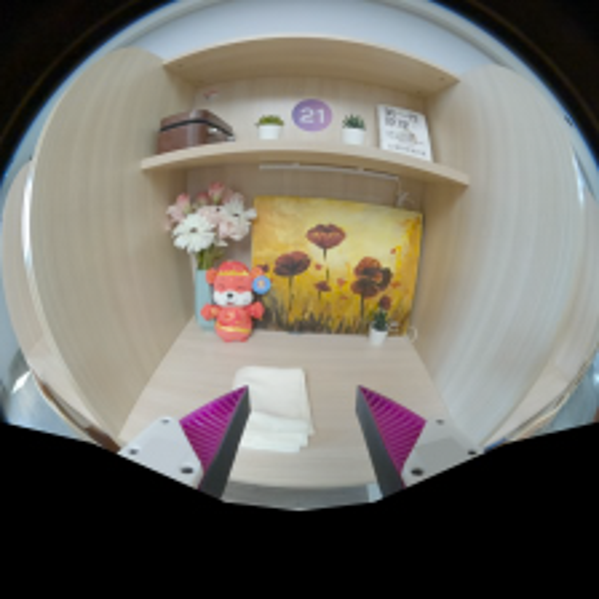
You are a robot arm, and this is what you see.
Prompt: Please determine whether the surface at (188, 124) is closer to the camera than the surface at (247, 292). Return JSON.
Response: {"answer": true}

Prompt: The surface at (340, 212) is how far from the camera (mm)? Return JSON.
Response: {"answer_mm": 601}

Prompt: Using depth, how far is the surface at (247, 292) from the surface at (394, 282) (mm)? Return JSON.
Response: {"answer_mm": 422}

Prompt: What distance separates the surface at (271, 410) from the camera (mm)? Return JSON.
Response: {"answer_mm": 422}

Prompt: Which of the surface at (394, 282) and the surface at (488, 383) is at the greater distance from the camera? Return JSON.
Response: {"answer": "surface at (394, 282)"}

